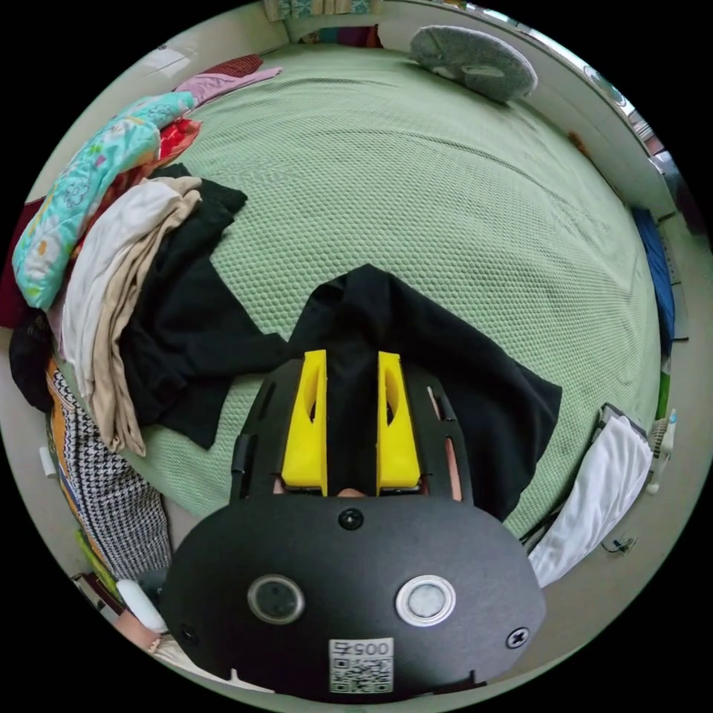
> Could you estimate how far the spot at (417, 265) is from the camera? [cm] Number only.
17.3
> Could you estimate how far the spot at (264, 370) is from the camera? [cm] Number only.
16.1
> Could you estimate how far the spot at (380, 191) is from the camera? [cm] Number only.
17.1
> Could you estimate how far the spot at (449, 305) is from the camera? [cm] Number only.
17.6
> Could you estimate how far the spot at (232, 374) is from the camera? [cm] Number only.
15.9
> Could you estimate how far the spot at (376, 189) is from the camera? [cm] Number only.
17.1
